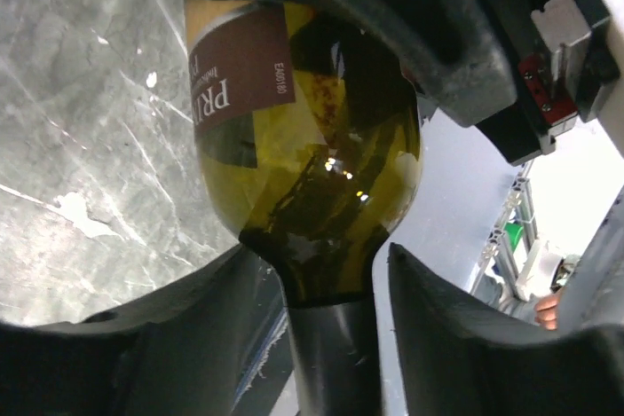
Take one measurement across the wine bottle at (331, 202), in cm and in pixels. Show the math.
Physical span ~ 5.9 cm
Endpoints: (217, 211), (413, 196)
Span in pixels = sqrt((413 - 217)**2 + (211 - 196)**2) = 197 px
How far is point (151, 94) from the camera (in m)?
0.213
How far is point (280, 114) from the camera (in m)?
0.098
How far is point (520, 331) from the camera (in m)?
0.066
